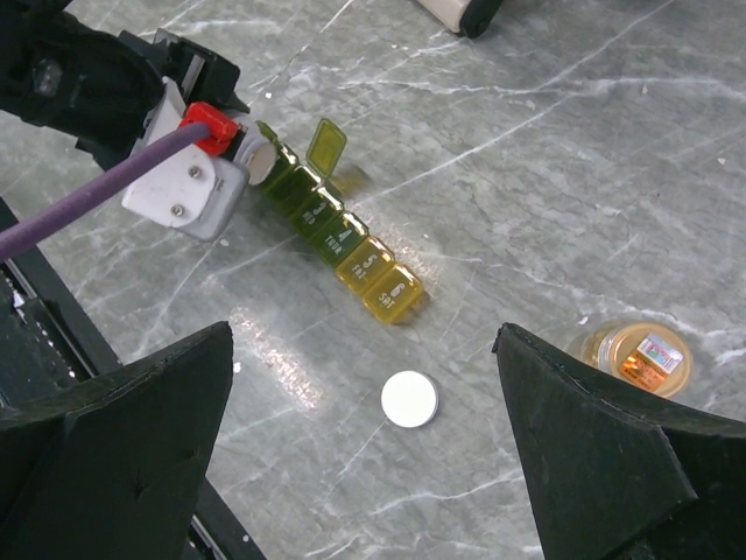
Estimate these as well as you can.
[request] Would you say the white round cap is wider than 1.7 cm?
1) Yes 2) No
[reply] 1
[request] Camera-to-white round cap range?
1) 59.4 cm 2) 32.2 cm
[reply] 2
